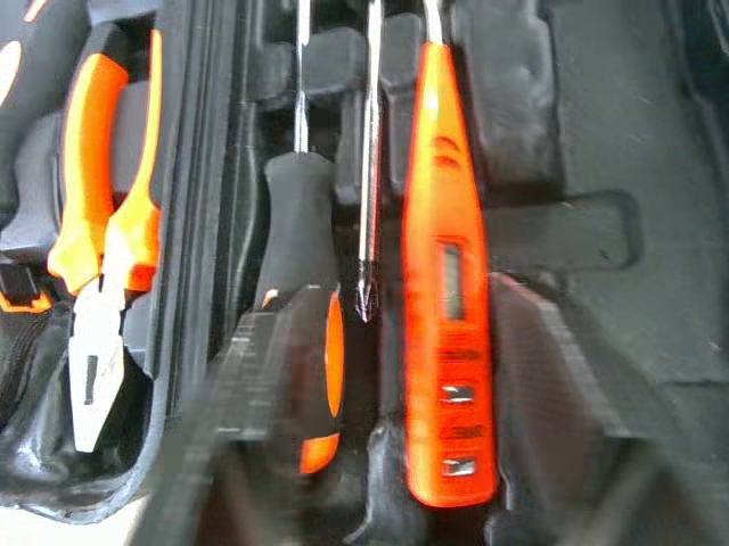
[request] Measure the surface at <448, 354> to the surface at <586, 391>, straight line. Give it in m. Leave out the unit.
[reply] 0.032
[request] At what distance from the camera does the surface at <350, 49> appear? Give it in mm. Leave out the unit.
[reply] 121
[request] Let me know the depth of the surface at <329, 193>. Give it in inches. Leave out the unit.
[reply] 4.7
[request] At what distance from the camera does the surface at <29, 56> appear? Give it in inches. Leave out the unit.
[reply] 6.5
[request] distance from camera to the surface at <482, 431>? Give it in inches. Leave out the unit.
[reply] 3.6
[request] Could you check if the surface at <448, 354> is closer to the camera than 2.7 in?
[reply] No.
